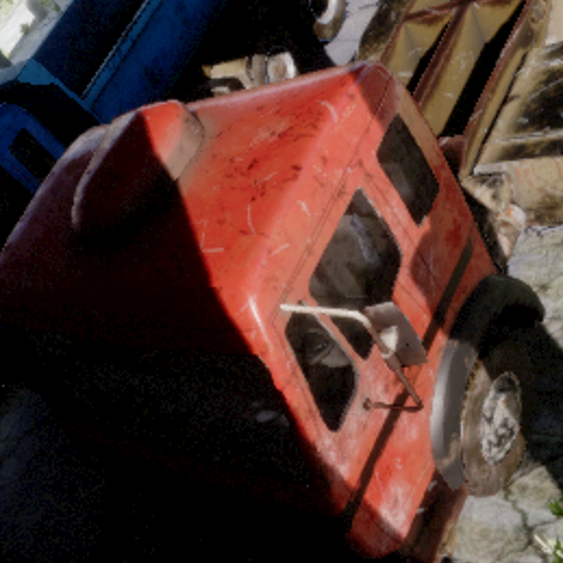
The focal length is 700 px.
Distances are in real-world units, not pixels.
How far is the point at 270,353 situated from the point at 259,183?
3.10 ft

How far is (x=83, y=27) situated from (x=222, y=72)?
8.43 ft

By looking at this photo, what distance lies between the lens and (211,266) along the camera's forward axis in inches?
147

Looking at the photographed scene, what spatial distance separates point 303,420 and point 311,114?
65.4 inches

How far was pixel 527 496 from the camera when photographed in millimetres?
6049

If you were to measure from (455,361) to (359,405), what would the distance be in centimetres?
101

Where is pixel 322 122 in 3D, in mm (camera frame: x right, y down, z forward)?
(169, -806, 3983)

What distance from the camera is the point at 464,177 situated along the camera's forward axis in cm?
663

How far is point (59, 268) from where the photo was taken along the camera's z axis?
459 cm

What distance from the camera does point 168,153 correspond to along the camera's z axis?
4.37 metres

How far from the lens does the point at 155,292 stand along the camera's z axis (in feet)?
12.8

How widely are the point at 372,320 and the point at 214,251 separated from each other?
0.89 meters

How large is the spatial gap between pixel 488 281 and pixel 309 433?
2047mm

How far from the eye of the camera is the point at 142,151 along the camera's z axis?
435 cm

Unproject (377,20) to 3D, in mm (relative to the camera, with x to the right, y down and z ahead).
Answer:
(971, -2951, 9108)

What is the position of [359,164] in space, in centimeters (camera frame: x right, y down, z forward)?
(37, -60, 409)

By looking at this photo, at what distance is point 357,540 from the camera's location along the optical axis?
4239mm

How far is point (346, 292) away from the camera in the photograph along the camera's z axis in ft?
16.0
